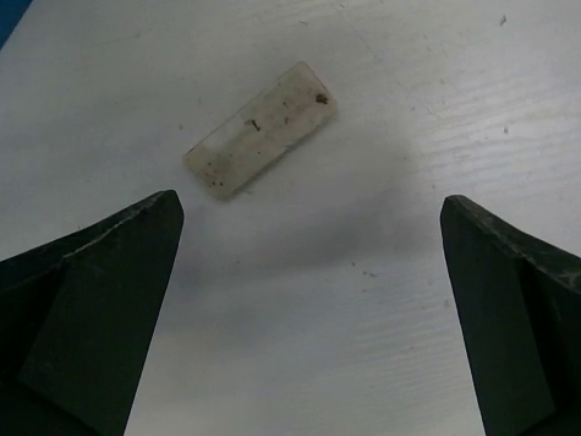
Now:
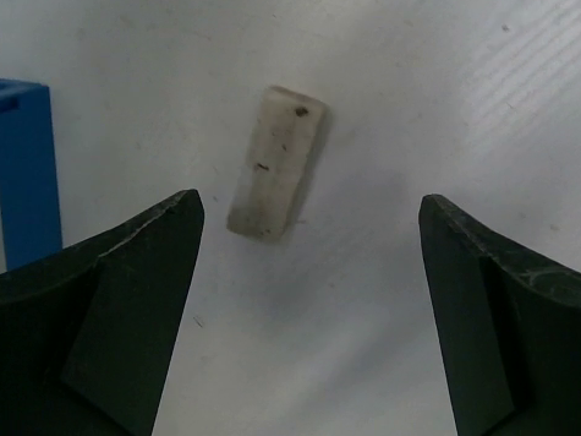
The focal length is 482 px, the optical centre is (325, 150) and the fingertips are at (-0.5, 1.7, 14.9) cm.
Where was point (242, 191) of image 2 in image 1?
[221, 136]
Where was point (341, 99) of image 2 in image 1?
[354, 109]
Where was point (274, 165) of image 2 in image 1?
[266, 130]
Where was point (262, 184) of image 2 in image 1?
[244, 140]
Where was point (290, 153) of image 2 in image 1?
[287, 128]
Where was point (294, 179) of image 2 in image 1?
[275, 151]
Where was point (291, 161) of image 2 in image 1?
[284, 134]
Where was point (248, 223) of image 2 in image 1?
[207, 167]
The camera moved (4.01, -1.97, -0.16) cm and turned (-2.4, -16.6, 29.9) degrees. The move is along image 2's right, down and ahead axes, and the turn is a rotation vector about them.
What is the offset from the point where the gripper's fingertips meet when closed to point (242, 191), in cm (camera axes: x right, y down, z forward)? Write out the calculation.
Match in image 1: (221, 136)
Lens distortion: small
Without the rotation = (221, 136) rotated by (2.4, 16.6, -29.9) degrees = (358, 134)
Shift in x = 358 - 242 = 116 px
Pixels from centre = 358 - 325 = 33 px
Depth = (focal length * move right - pixels from centre * move ahead) / shift = (482 * 4.01 - 33 * (-0.16)) / 116 = (1932.82 - (-5.28)) / 116 = 1938.1 / 116 = 16.7 cm
Right of the camera = (x - centre x) * depth / focal length = (242 - 325) * 16.7 / 482 = -2.9 cm
Down from the camera = (y - centre y) * depth / focal length = (191 - 150) * 16.7 / 482 = 1.4 cm
Offset = (right, down, depth) - fingertips = (-2.9, 1.4, 16.7) - (-0.5, 1.7, 14.9) = (-2.4, -0.3, 1.8) cm
Would the fingertips close on that exact spot? maybe
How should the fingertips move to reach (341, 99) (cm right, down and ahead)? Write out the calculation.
Match in image 1: (354, 109)
Lens distortion: small
Without the rotation = (354, 109) rotated by (2.4, 16.6, -29.9) degrees = (463, 40)
Shift in x = 463 - 341 = 122 px
Pixels from centre = 463 - 325 = 138 px
Depth = (focal length * move right - pixels from centre * move ahead) / shift = (482 * 4.01 - 138 * (-0.16)) / 122 = (1932.82 - (-22.08)) / 122 = 1954.9 / 122 = 16.0 cm
Right of the camera = (x - centre x) * depth / focal length = (341 - 325) * 16.0 / 482 = 0.5 cm
Down from the camera = (y - centre y) * depth / focal length = (99 - 150) * 16.0 / 482 = -1.7 cm
Offset = (right, down, depth) - fingertips = (0.5, -1.7, 16.0) - (-0.5, 1.7, 14.9) = (1.0, -3.4, 1.1) cm
Would the fingertips close on that exact spot? no
